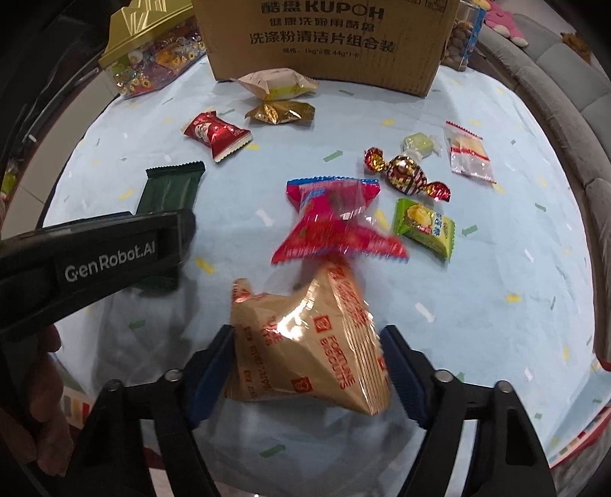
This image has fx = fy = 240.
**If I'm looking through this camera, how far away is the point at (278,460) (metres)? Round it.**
0.10

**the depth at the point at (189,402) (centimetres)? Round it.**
6

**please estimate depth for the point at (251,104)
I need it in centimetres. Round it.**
18

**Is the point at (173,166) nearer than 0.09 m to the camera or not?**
no

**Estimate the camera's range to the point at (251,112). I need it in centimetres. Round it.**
16

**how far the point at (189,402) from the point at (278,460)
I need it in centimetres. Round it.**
8

